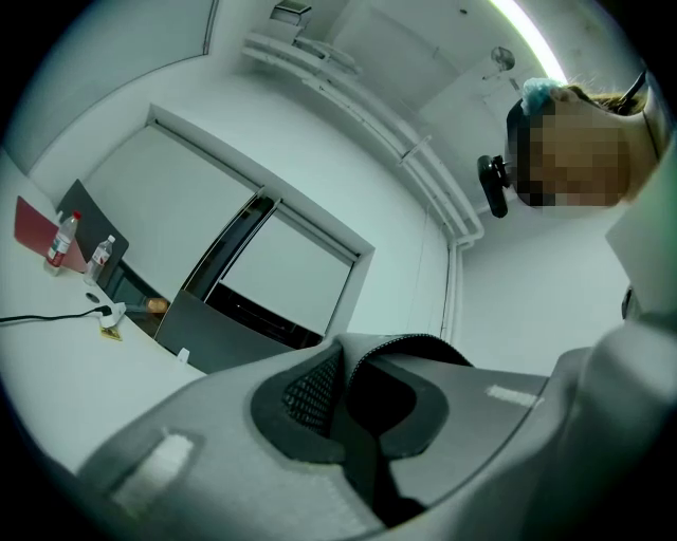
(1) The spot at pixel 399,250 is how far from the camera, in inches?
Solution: 48.7
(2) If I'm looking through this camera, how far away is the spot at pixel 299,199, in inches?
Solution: 36.8
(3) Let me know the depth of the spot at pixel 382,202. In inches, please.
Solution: 50.5
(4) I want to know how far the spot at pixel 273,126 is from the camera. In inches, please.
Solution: 35.4
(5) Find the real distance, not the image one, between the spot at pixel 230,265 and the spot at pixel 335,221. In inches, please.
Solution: 26.9
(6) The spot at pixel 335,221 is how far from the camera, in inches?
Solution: 39.4
